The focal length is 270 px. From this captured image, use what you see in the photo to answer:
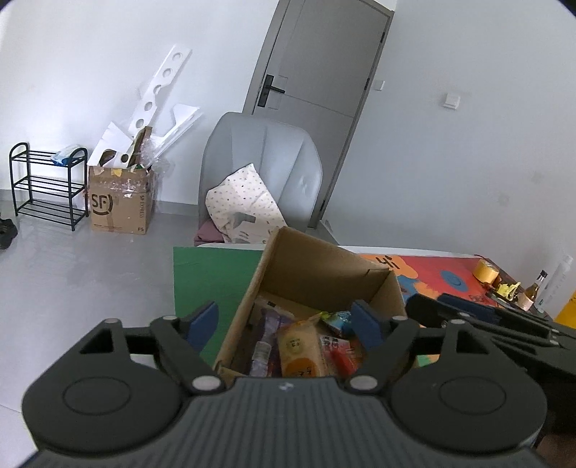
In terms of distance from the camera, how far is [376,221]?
1677 millimetres

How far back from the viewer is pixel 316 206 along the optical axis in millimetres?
2226

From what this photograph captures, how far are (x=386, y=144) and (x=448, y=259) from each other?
1148mm

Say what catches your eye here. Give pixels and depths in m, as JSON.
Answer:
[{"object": "box", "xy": [306, 274], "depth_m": 0.331}, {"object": "table", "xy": [425, 277], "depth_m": 0.555}]

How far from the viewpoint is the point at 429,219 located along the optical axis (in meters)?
1.293

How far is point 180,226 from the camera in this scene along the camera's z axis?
1741 millimetres

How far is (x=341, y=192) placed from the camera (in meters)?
2.053

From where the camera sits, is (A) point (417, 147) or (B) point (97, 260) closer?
(B) point (97, 260)

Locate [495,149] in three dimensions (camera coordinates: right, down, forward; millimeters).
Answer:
(970, -423, 911)

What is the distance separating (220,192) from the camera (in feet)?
2.907

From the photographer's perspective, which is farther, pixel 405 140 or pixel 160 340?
pixel 405 140

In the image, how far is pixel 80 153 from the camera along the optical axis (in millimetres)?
1212

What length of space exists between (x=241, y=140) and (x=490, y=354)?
3.256 ft

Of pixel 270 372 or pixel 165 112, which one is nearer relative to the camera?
pixel 270 372

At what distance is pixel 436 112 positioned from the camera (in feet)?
3.995

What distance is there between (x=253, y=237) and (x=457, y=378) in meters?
0.829

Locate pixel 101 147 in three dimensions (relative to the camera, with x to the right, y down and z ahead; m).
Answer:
(-1.014, -0.517, 1.154)

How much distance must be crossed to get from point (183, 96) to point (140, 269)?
1.073m
